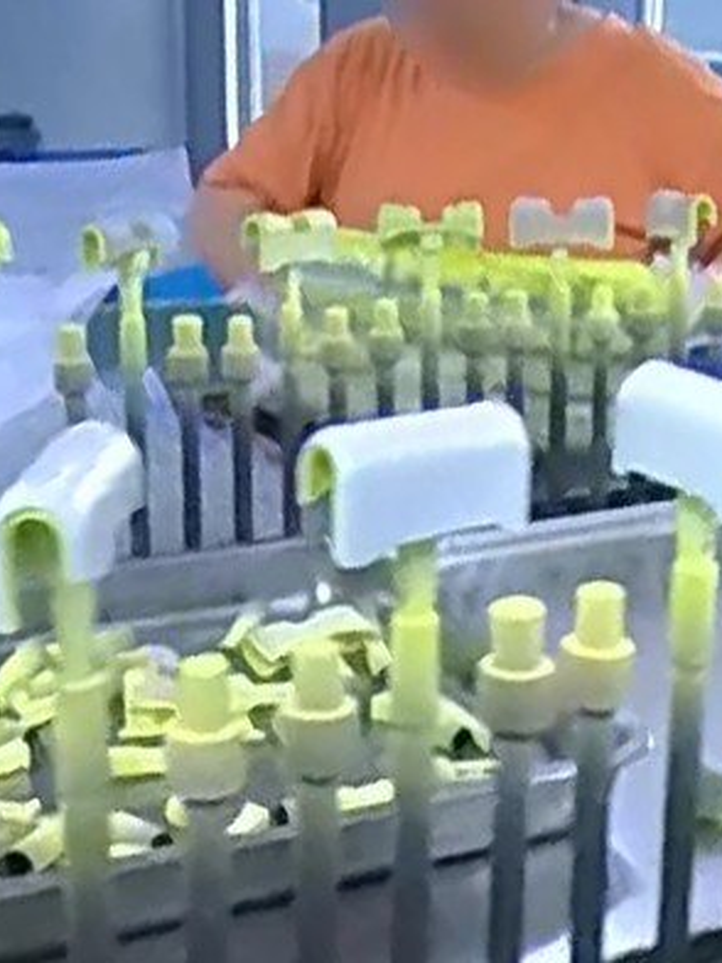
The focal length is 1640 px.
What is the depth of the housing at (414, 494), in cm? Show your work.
Edge pixels: (297, 499), (531, 462)
True size ≈ 7.5 cm
Apparent size = sqrt((531 - 297)^2 + (499 - 462)^2) = 237 px
Depth = focal length * true size / apparent size = 1640 * 7.5 / 237 = 51.9 cm
